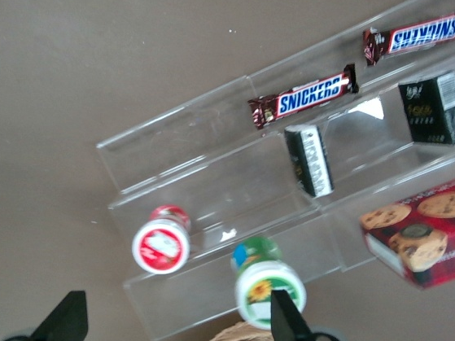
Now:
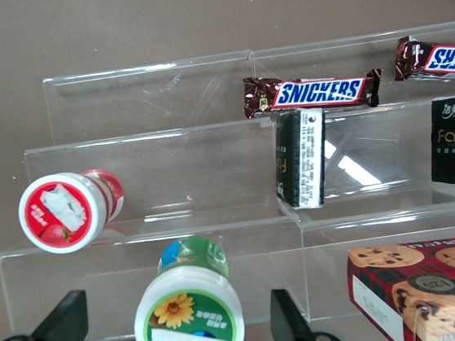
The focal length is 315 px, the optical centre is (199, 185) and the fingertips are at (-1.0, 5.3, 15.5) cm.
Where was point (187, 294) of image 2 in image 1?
[264, 280]
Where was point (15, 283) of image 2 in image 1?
[141, 299]
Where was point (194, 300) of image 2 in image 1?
[269, 282]
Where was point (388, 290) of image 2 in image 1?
[387, 242]
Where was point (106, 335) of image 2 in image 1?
[210, 316]
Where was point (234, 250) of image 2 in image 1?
[280, 238]
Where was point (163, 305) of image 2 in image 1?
[252, 290]
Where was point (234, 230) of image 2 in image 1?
[277, 226]
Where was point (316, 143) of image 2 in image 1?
[317, 150]
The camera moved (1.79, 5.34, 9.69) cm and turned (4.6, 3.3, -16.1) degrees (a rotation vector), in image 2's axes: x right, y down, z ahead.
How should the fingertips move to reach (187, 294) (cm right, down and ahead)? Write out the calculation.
Same point in image 1: (264, 280)
Lens distortion: small
Corrected for the turn = (264, 280) rotated by (-4.6, -3.3, 16.1) degrees = (214, 319)
Parallax in x = 214 − 187 = 27 px
Pixels from centre = 214 − 199 = 15 px
Depth = (focal length × move right − pixels from centre × move ahead) / parallax = (315 × 1.79 − 15 × 9.69) / 27 = (563.85 − 145.35) / 27 = 418.5 / 27 = 15.5 cm
Right of the camera = (x − centre x) × depth / focal length = (187 − 199) × 15.5 / 315 = -0.6 cm
Down from the camera = (y − centre y) × depth / focal length = (294 − 185) × 15.5 / 315 = 5.4 cm
Offset = (right, down, depth) − fingertips = (-0.6, 5.4, 15.5) − (-1.0, 5.3, 15.5) = (0.4, 0.1, 0.0) cm
Would closing now pinch that exact spot? yes
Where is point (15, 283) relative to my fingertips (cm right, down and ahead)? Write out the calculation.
Same point in image 1: (141, 299)
Lens distortion: small
Corrected for the turn = (141, 299) rotated by (-4.6, -3.3, 16.1) degrees = (86, 306)
Parallax in x = 86 − 15 = 71 px
Pixels from centre = 86 − 199 = -113 px
Depth = (focal length × move right − pixels from centre × move ahead) / parallax = (315 × 1.79 − (-113) × 9.69) / 71 = (563.85 − (-1094.97)) / 71 = 1658.82 / 71 = 23.4 cm
Right of the camera ≈ -13.9 cm
Down from the camera ≈ 7.5 cm
Offset = (right, down, depth) − fingertips = (-13.9, 7.5, 23.4) − (-1.0, 5.3, 15.5) = (-12.9, 2.2, 7.9) cm
Would closing now pinch that exact spot? no
